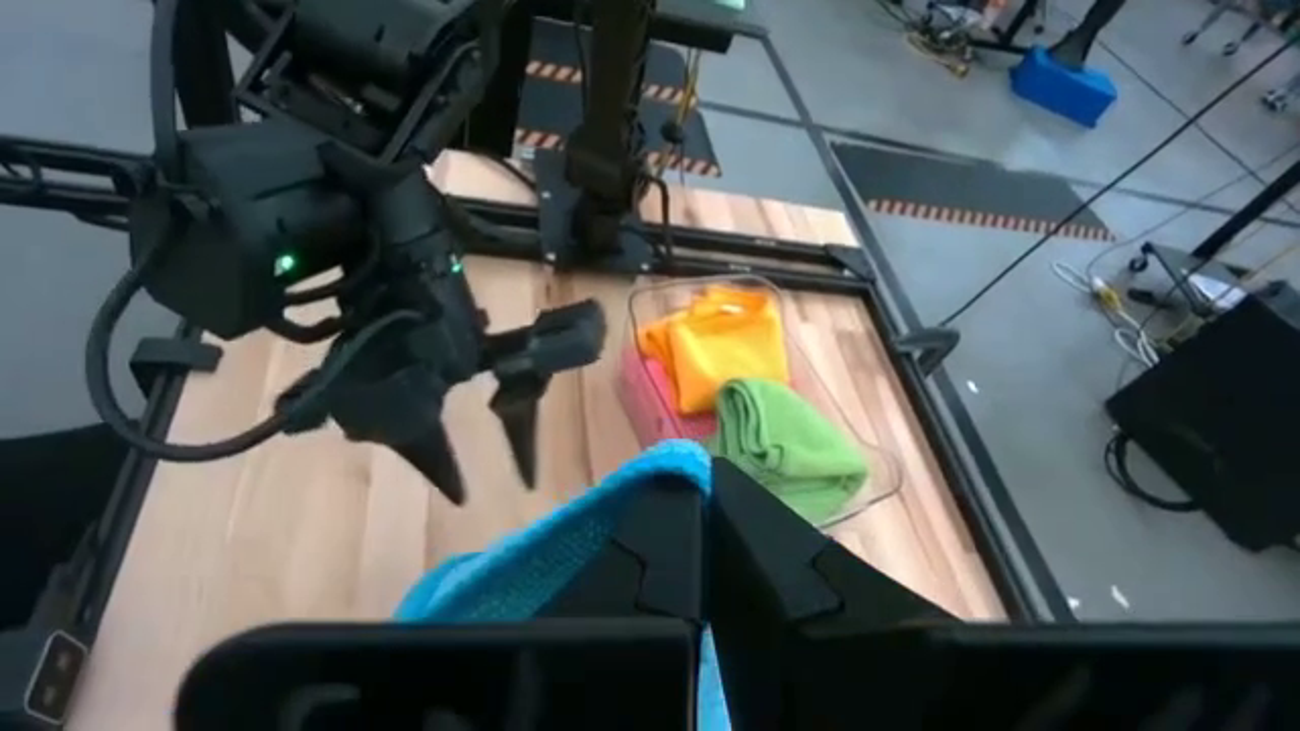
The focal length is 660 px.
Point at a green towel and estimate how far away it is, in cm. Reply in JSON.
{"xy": [778, 439], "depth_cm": 51.0}
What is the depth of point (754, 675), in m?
0.07
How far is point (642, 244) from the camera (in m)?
0.77
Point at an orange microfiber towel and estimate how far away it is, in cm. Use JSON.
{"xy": [716, 344], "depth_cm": 58.4}
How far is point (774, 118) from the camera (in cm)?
301.6
